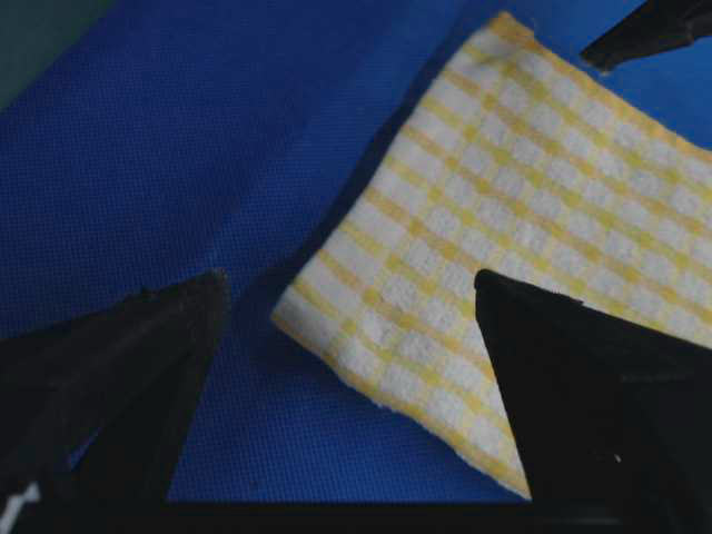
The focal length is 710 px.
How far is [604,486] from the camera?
121mm

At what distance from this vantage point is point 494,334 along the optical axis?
14.8 cm

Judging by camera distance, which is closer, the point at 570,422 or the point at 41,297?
the point at 570,422

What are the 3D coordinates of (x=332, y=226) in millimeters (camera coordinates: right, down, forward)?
(-4, -12, 235)

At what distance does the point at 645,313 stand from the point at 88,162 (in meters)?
0.189

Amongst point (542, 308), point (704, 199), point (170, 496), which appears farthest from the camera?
point (704, 199)

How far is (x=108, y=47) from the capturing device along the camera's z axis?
24.6cm

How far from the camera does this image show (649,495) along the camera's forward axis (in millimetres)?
86

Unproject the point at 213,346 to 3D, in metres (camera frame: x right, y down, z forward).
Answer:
(-0.029, 0.018, 0.155)

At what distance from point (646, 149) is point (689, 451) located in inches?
7.65

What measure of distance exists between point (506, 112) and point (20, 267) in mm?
173

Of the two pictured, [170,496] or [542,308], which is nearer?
[542,308]

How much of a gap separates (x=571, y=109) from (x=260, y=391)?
0.153 metres

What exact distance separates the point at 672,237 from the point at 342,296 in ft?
0.385

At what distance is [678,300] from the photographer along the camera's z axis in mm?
232

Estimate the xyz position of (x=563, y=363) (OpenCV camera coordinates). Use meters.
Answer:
(0.034, 0.016, 0.109)

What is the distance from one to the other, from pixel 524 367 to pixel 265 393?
0.320 ft

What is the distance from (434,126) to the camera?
24.9 cm

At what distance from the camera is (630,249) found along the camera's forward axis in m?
0.239

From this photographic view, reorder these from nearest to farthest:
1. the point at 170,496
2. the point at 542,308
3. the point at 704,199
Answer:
the point at 542,308 < the point at 170,496 < the point at 704,199

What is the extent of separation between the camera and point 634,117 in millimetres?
263

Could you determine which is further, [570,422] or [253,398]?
[253,398]

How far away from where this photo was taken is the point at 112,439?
0.425ft
